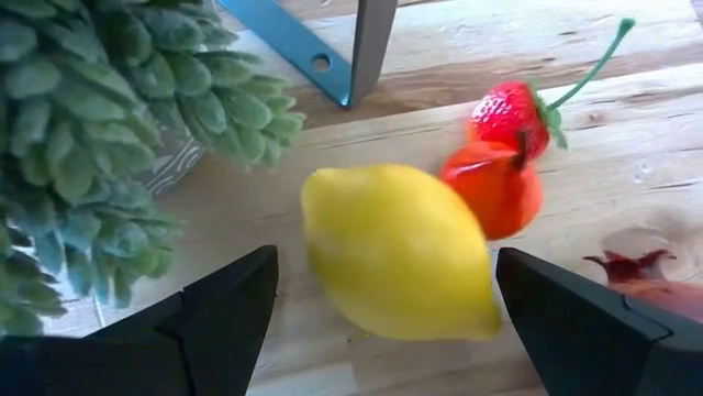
Input: Looking at a see-through print of this image from behind, is the strawberry at column 511, row 110 to the left or right of the yellow lemon?
Output: Left.
Input: Which way should the wrist shift in the image, right or left, to go from hovering above the yellow lemon to hovering above the strawberry at column 511, row 110?
Output: Right.
Input: Scanning upward from the bottom edge of the image, which of the strawberry at column 511, row 110 or the yellow lemon do you hit last?
Output: The strawberry.
Input: Which of the yellow lemon or the strawberry at column 511, row 110 survives longer if the picture is cropped upward from its bottom?
Output: The strawberry.
